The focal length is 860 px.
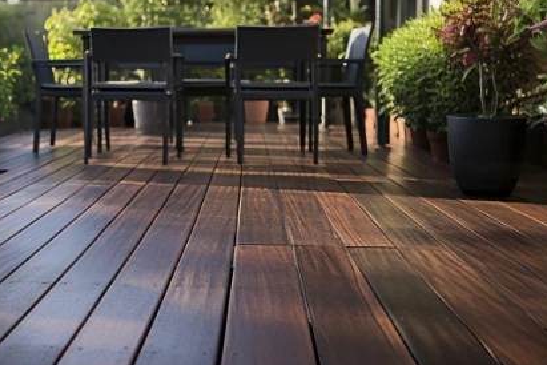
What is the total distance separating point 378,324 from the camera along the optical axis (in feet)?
6.51

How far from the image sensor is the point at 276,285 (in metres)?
2.31

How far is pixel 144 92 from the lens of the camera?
5.32m

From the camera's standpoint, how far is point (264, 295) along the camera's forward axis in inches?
87.1

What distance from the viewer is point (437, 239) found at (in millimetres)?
3027

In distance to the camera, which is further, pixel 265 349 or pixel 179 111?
pixel 179 111

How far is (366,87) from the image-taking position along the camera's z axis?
8.30 metres

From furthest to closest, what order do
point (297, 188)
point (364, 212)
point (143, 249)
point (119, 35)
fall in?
point (119, 35)
point (297, 188)
point (364, 212)
point (143, 249)

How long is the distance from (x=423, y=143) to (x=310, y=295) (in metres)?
4.54

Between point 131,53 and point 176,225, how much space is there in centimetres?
244

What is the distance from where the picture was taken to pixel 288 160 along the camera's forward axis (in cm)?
565

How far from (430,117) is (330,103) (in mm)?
4101

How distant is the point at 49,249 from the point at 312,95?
2.93 meters

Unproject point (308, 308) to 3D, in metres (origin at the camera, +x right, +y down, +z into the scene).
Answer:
(0.08, 0.30, 2.10)

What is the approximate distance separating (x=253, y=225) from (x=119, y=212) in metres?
0.59

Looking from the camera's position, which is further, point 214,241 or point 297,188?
point 297,188

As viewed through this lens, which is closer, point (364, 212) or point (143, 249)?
point (143, 249)

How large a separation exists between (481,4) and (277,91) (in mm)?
1523

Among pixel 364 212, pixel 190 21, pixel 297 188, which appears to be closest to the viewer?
pixel 364 212

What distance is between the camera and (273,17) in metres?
10.2

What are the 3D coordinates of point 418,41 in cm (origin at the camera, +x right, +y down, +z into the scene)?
(93, -90, 556)

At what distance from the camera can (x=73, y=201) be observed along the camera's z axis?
3705 millimetres

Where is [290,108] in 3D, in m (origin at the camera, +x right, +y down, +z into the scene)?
(0.21, -0.90, 10.45)
